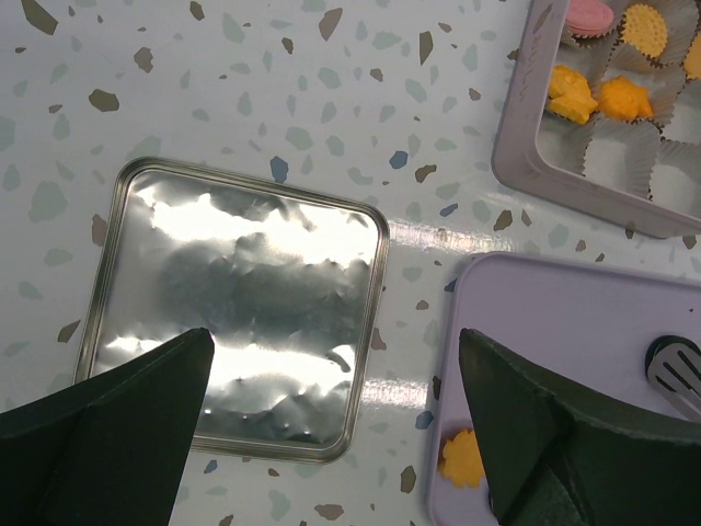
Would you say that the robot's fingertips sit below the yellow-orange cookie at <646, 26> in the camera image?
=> yes
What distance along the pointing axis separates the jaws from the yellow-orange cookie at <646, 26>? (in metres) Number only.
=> 0.287
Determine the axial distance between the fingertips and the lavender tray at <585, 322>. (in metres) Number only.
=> 0.113
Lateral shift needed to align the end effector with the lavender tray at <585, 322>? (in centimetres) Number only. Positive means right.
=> 19.4
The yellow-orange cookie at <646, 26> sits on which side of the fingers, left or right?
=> right
